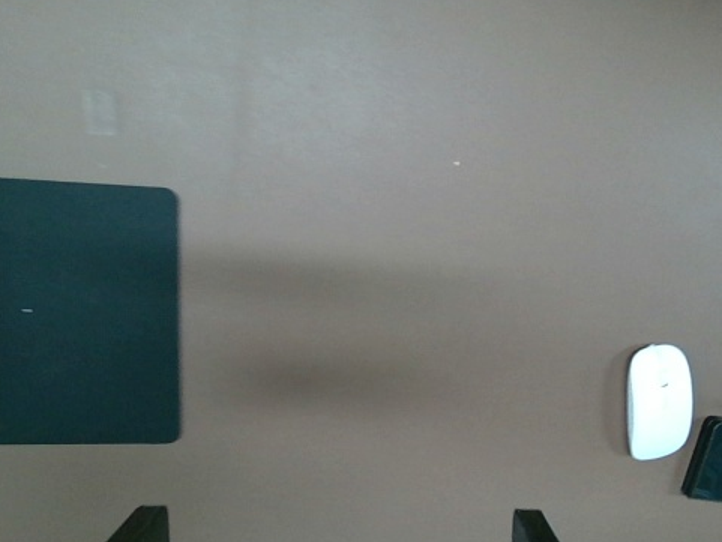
Estimate the distance from the camera to pixel [418, 497]. Measure in m. Leave out the unit.
=> 0.515
Could you estimate how far the mouse seen at [658, 400] is from the camera, in m? Leave out the unit.
=> 0.508
What's the depth of pixel [317, 427] in this frame, in m? Leave out the unit.
=> 0.492
How far is pixel [488, 218] away from the mouse seen at [658, 400], in m? Leave out the unit.
=> 0.229
i need the depth for pixel [488, 218]
Measure in m. Leave out the unit.
=> 0.480
Let me check the distance from pixel [219, 328] to pixel [317, 427]. Measure in m. Leave out the unit.
=> 0.118
What is the true 3D distance from pixel [565, 168] to pixel [418, 497], in m? Leave out the unit.
=> 0.315
Judge whether pixel [219, 328] lies more than 0.71 metres away from the camera.
=> No.
